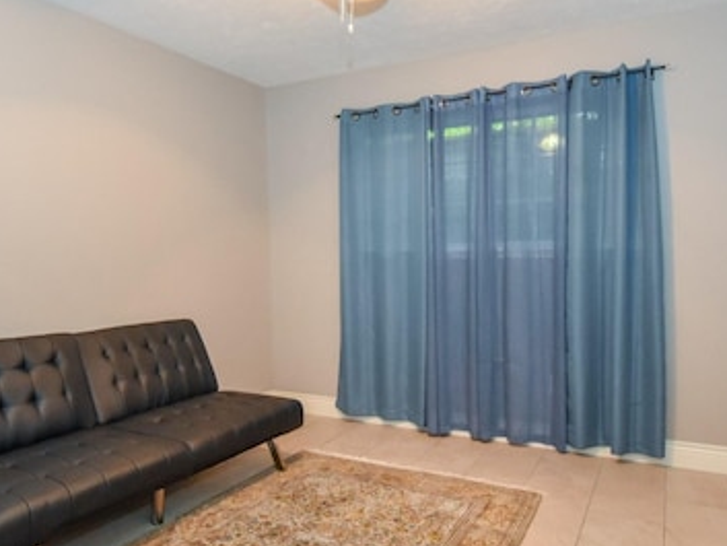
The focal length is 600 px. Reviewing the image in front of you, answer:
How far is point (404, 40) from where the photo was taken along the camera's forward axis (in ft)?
12.3

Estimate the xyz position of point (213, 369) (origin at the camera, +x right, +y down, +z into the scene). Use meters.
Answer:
(-0.97, 0.62, 3.76)

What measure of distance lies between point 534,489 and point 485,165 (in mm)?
1914

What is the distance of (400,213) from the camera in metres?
4.21

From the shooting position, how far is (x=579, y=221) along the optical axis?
3.68m

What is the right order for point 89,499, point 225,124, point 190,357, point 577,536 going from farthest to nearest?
point 225,124, point 190,357, point 577,536, point 89,499

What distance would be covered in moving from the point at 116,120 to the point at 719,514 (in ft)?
11.9

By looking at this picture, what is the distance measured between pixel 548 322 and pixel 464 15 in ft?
6.06

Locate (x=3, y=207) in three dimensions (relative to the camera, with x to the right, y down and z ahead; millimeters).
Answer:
(-1733, -317, 2704)

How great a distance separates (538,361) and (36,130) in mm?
3132

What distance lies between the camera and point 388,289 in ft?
13.9

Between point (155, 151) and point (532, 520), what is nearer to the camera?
point (532, 520)

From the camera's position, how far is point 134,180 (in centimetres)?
345

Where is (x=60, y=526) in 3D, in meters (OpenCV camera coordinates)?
(-1.04, 0.87, 1.95)

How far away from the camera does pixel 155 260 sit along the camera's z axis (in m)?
3.61

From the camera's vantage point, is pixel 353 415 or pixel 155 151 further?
pixel 353 415

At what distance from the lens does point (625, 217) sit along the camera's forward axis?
3568mm

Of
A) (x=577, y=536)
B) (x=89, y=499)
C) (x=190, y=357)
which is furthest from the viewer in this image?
(x=190, y=357)

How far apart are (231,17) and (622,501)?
3182 mm

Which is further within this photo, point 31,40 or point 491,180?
point 491,180

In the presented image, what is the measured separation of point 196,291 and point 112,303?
71cm

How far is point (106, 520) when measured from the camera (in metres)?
2.64

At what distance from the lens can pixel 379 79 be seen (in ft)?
14.1
